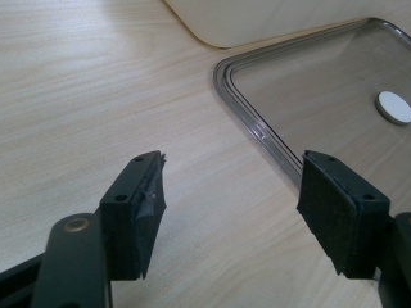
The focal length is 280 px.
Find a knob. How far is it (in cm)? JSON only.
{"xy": [395, 107], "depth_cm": 24.8}
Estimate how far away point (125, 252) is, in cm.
7.1
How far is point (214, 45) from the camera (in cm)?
21.7
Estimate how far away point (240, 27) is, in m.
0.208
